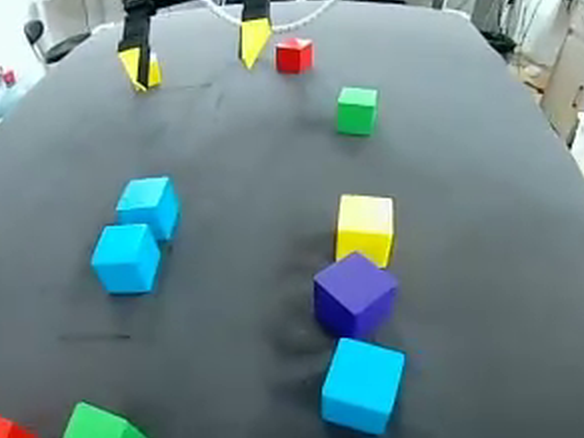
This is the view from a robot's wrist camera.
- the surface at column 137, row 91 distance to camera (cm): 46.1
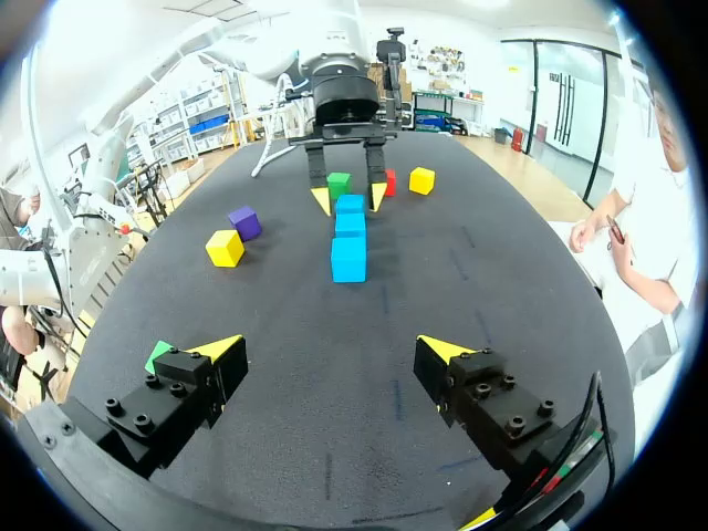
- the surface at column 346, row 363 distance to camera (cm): 15.9
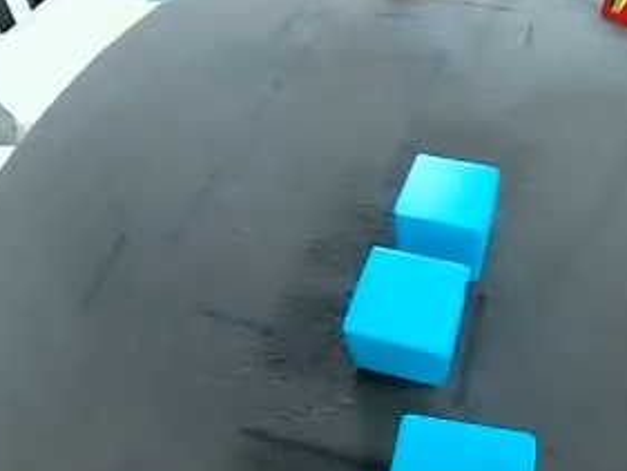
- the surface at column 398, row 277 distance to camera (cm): 13.6
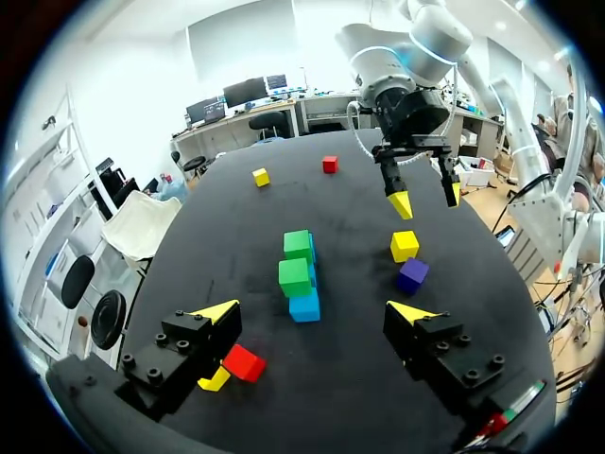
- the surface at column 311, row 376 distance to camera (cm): 17.0
